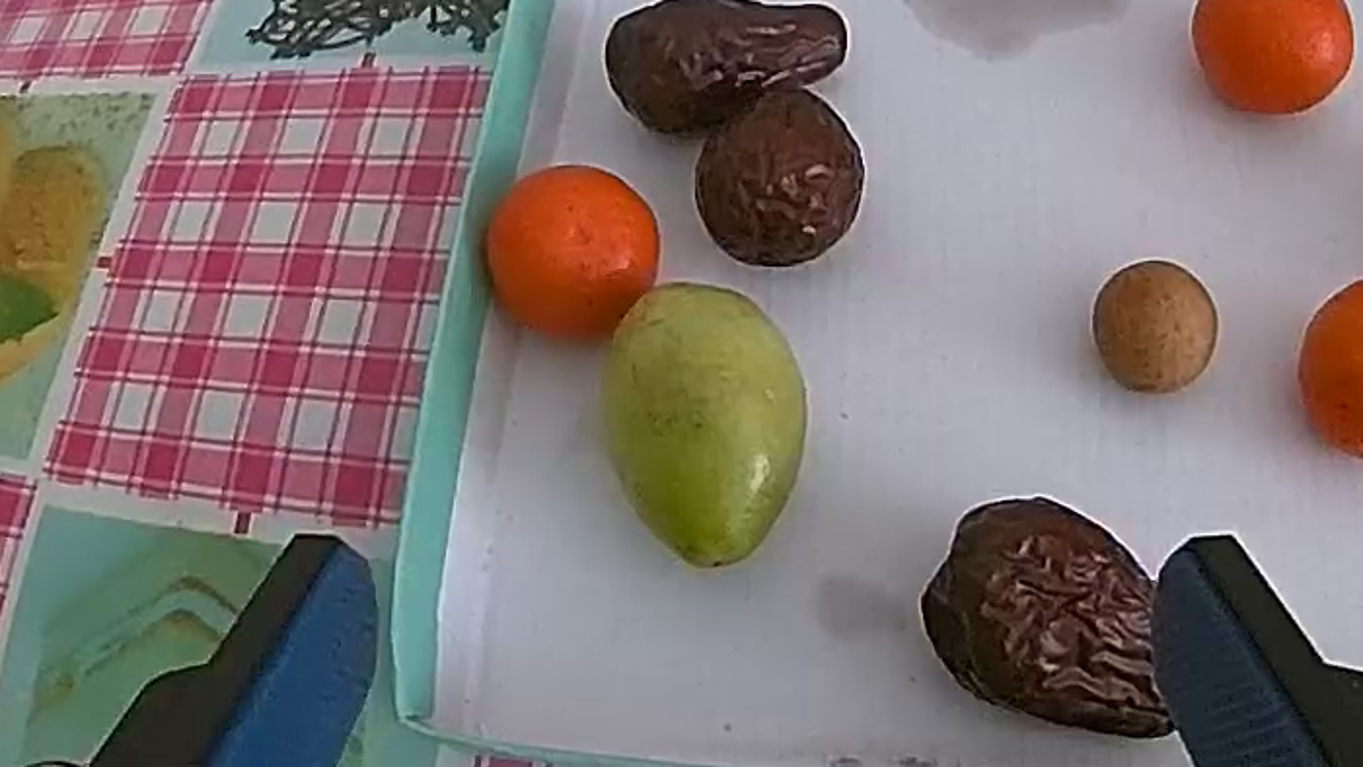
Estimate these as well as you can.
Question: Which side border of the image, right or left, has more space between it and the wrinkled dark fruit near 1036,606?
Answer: Left

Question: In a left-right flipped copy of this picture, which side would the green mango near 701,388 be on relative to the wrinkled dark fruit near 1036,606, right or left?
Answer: Right

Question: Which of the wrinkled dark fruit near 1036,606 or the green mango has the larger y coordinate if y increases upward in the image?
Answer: The green mango

